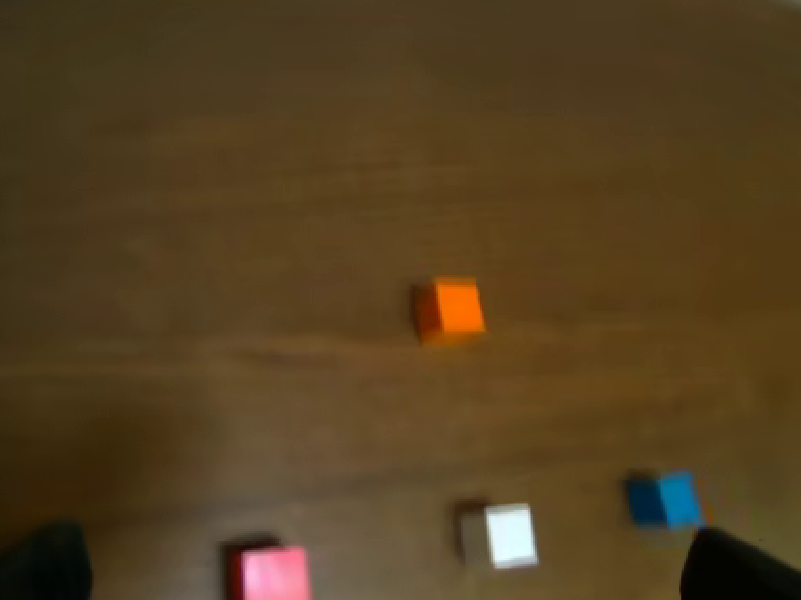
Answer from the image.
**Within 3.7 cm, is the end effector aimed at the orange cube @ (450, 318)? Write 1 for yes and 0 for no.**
0

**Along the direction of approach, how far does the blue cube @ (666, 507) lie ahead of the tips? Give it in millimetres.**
About 206 mm

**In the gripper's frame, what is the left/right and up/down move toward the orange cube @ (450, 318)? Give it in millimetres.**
Right by 23 mm, down by 62 mm

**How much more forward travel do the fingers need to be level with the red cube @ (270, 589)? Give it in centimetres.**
About 10.4 cm

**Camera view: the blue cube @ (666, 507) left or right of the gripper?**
Right

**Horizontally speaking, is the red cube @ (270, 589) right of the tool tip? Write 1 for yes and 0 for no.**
0

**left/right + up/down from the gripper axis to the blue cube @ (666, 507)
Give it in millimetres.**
Right by 148 mm, down by 166 mm

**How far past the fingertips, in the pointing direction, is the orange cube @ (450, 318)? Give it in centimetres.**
About 22.6 cm

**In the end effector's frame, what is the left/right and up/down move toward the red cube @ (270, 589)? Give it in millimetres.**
Left by 51 mm, down by 128 mm

